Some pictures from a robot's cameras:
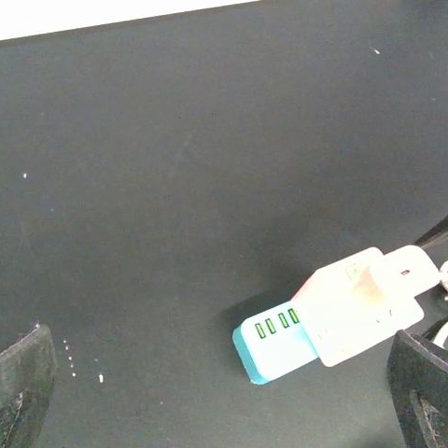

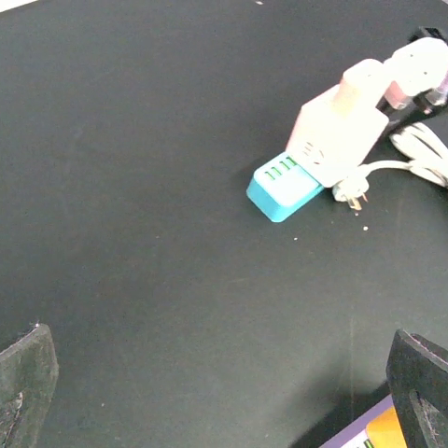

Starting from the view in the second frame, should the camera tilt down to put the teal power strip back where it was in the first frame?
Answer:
No.
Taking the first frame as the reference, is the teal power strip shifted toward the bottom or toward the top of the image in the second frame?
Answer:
Toward the top.
